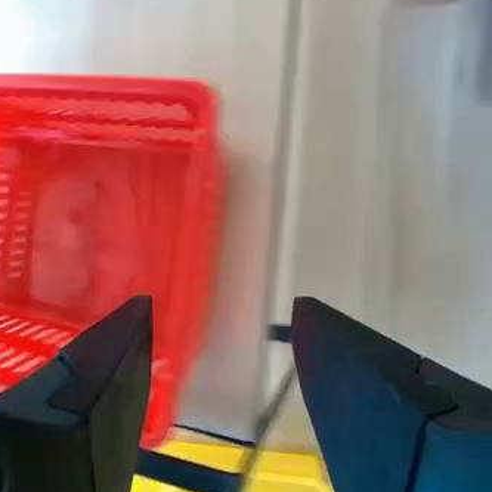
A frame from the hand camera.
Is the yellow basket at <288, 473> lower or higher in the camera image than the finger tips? lower
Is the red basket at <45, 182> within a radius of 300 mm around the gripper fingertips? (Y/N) Y
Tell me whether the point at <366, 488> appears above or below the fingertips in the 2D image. below
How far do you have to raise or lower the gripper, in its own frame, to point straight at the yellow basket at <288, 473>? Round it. 18 cm down
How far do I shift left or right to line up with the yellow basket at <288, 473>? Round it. 5 cm right
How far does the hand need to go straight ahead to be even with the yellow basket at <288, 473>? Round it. ~13 cm
